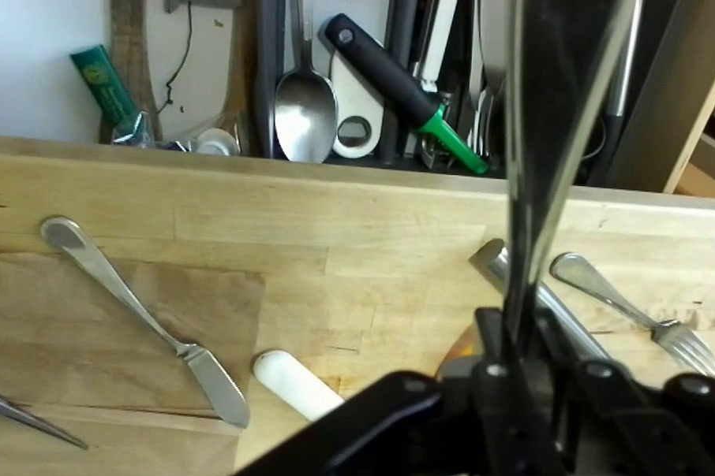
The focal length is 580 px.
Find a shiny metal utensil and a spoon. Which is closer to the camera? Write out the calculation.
Shiny metal utensil: at (63, 235), depth ~ 31.8 cm
Spoon: at (305, 95), depth ~ 47.3 cm
Comparison: 31.8 < 47.3
Answer: shiny metal utensil
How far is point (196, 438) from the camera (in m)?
0.438
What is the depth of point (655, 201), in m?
0.418
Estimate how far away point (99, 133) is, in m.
0.473
